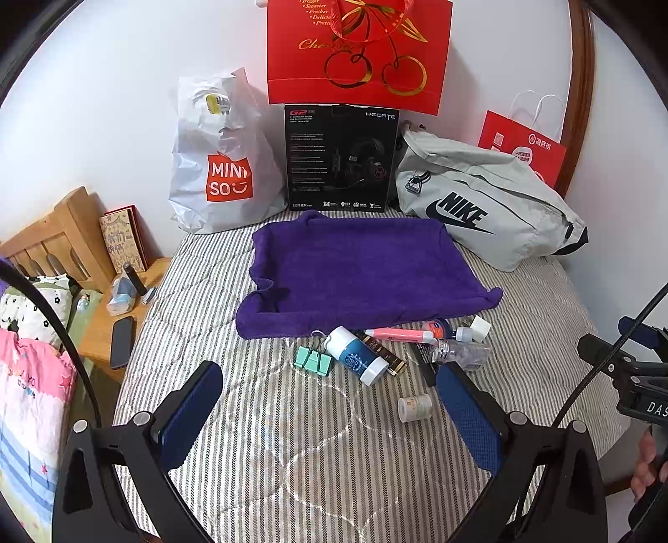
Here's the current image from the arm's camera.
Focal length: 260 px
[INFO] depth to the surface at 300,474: 22 centimetres
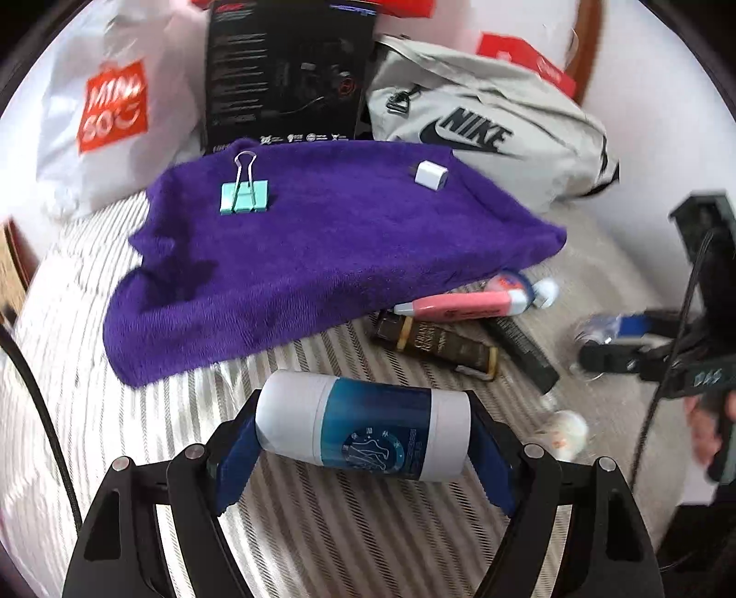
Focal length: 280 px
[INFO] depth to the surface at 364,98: 32 centimetres
